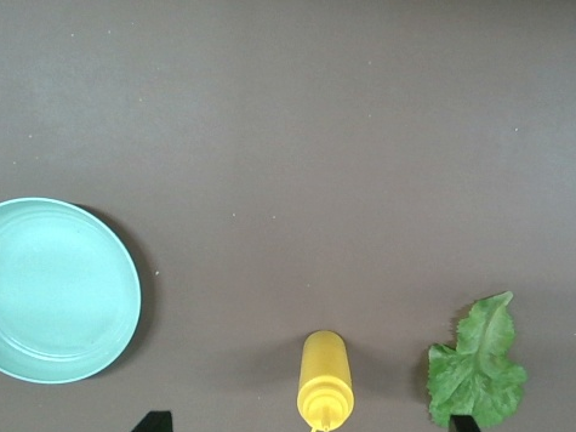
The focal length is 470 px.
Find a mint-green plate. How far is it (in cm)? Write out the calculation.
Position in the image: (47, 291)
Endpoints: (47, 199), (47, 382)
Span in pixels = 382 - 199 = 183 px
Physical span: about 19.7 cm
Distance from the camera = focal length * physical span / span in pixels = 470 * 19.7 / 183 = 50.6 cm
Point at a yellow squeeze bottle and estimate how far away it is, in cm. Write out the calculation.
Position in the image: (325, 394)
Endpoints: (299, 408), (349, 412)
Span in pixels = sqrt((349 - 299)^2 + (412 - 408)^2) = 50 px
Physical span: about 4.2 cm
Distance from the camera = focal length * physical span / span in pixels = 470 * 4.2 / 50 = 39.5 cm
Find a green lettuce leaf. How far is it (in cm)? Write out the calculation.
Position in the image: (477, 382)
Endpoints: (429, 363), (506, 358)
Span in pixels = sqrt((506 - 429)^2 + (363 - 358)^2) = 77 px
Physical span: about 8.6 cm
Distance from the camera = focal length * physical span / span in pixels = 470 * 8.6 / 77 = 52.5 cm
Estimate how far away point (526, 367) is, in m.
0.549
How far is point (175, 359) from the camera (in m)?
0.527
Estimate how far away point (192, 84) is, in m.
0.482
